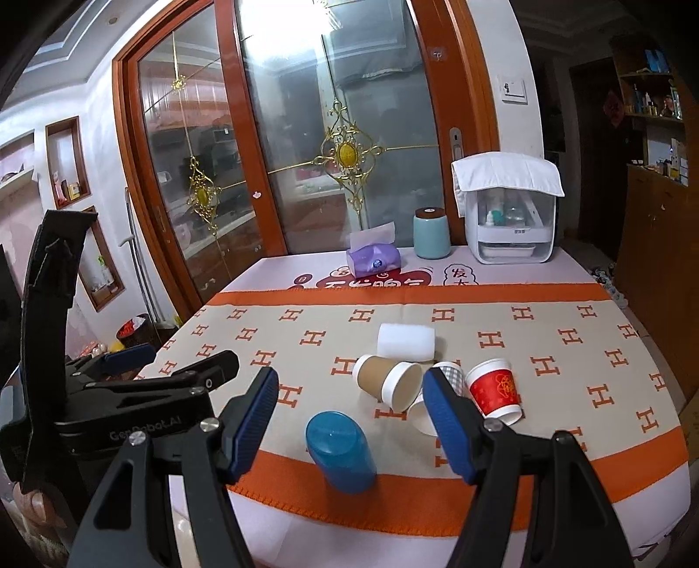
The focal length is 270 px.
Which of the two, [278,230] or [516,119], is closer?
[516,119]

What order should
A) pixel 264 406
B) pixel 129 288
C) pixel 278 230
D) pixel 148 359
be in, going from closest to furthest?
pixel 264 406 → pixel 148 359 → pixel 278 230 → pixel 129 288

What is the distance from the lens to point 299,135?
0.760 meters

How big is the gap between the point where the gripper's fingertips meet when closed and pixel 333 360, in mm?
345

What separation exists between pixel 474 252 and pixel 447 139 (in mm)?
355

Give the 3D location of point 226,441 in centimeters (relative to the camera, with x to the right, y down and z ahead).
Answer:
(-3.8, 4.4, 6.9)

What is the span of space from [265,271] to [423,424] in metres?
0.743

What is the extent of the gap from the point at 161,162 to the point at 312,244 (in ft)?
2.999

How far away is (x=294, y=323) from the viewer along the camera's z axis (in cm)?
58.4

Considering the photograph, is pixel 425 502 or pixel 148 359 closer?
pixel 148 359

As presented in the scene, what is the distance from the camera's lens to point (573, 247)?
213.3 cm

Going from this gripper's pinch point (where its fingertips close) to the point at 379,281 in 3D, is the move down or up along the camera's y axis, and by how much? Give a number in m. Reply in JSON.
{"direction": "up", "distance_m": 0.087}

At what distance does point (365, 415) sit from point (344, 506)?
137 mm

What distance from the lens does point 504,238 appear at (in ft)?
1.936

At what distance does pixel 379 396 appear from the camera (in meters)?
0.339

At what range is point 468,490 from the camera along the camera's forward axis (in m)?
0.227

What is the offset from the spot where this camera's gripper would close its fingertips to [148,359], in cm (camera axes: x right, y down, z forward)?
(-17.7, 1.5, 5.1)

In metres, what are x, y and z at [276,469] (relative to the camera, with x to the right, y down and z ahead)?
(-0.098, 0.224, 0.294)

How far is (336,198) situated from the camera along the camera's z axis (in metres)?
0.865

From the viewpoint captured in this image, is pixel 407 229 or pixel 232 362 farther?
pixel 407 229

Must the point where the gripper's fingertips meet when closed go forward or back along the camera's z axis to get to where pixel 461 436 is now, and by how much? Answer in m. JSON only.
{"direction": "back", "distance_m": 0.057}

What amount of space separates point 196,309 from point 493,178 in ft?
4.977

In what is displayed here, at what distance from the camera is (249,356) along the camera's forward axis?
50.8cm

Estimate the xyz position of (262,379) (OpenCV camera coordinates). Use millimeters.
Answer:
(-36, 32, 102)

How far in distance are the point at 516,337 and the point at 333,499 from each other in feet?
1.297

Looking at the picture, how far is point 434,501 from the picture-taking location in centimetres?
22.6

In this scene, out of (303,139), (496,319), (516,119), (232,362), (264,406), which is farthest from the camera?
(303,139)
